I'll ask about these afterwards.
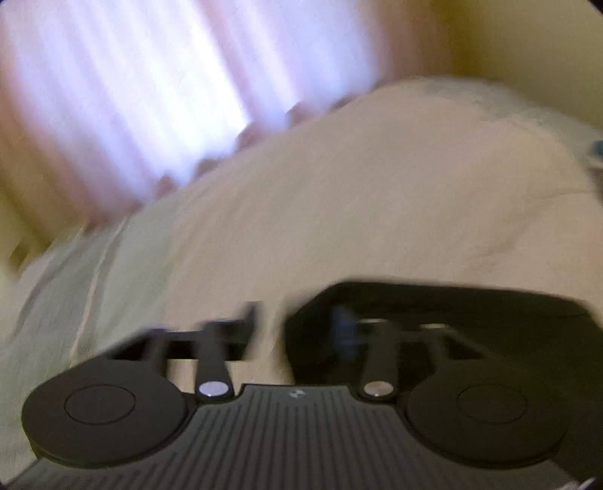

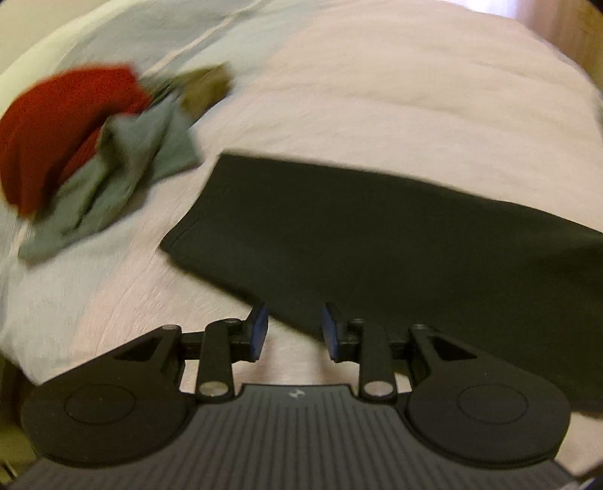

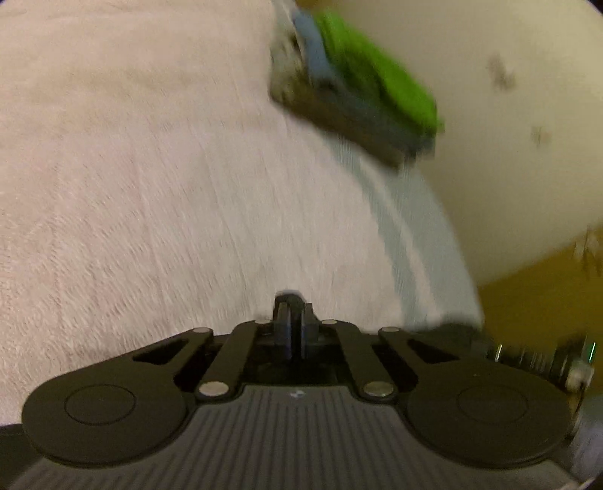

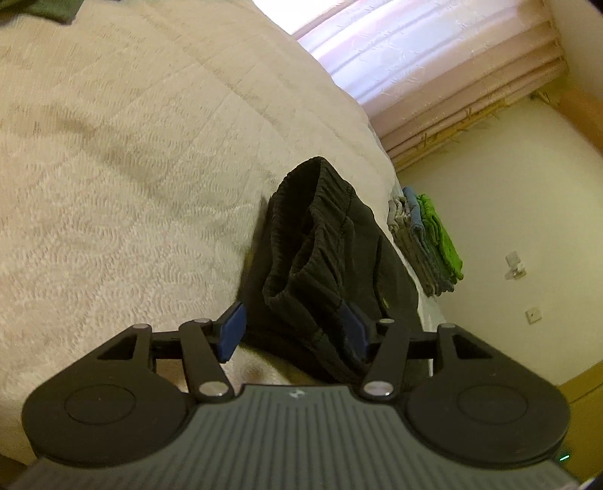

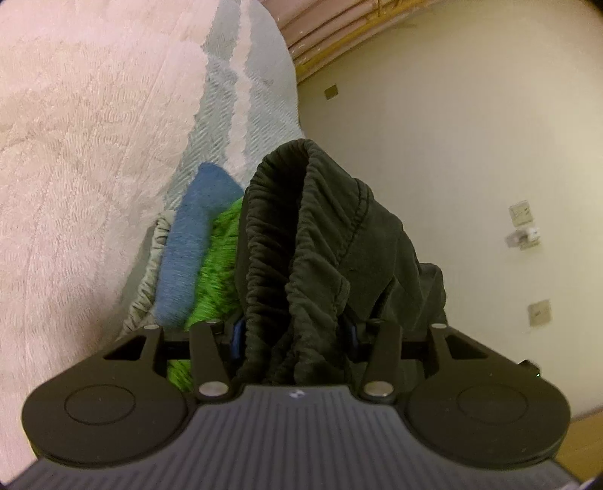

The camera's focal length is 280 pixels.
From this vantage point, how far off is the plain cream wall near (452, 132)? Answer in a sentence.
The plain cream wall near (452, 132) is at a depth of 1087 mm.

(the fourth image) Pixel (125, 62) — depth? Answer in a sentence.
The distance between the camera and pixel (125, 62) comes out to 212 mm.

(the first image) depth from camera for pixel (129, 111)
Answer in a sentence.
Looking through the camera, pixel (129, 111) is about 780 mm away.

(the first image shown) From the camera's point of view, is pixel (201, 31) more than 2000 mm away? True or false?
False

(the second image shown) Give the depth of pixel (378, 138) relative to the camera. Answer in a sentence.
Along the camera's viewing axis, pixel (378, 138) is 294 mm out.

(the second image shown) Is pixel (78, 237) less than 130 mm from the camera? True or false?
False

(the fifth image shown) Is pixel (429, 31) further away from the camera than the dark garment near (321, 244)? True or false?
True

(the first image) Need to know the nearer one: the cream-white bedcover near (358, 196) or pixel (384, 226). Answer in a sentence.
From the camera's viewpoint, the closer of the cream-white bedcover near (358, 196) and pixel (384, 226) is pixel (384, 226).

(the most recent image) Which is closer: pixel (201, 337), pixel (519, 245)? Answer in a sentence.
Measured from the camera, the closer of pixel (201, 337) and pixel (519, 245) is pixel (201, 337).

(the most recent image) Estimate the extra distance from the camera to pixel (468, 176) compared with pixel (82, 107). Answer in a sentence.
Pixel (468, 176) sits deeper in the scene than pixel (82, 107), by 818 mm.

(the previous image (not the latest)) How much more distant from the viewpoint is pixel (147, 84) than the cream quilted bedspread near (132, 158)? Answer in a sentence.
Measured from the camera, pixel (147, 84) sits behind the cream quilted bedspread near (132, 158) by 45 mm.

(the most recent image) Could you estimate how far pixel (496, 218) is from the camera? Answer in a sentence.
The scene depth at pixel (496, 218) is 933 mm.

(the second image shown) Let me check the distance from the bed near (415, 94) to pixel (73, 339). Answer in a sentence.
In the real scene, the bed near (415, 94) and pixel (73, 339) are separated by 516 mm, point to point.

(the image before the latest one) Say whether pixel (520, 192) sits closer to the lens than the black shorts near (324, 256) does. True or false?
False

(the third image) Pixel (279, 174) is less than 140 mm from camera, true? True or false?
False

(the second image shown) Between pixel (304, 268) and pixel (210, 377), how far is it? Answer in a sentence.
The actual distance between pixel (210, 377) and pixel (304, 268) is close to 156 mm.

